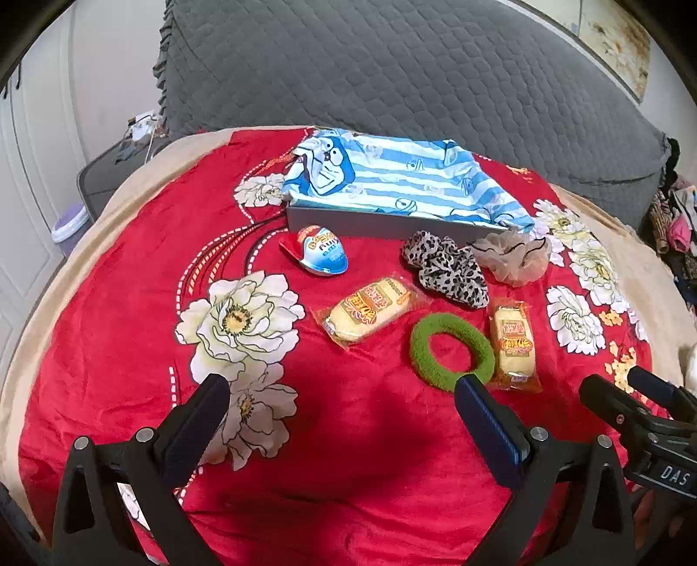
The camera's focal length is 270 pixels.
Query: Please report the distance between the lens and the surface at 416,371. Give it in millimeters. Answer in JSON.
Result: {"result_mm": 207}
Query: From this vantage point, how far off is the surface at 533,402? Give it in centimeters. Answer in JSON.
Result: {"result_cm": 19.1}
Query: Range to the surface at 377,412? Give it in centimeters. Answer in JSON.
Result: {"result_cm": 19.1}
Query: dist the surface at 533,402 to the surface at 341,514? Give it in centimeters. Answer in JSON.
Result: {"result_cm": 19.3}
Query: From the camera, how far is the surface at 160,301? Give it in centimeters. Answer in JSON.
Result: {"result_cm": 22.3}
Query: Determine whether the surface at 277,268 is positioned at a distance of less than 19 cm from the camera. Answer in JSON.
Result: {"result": false}
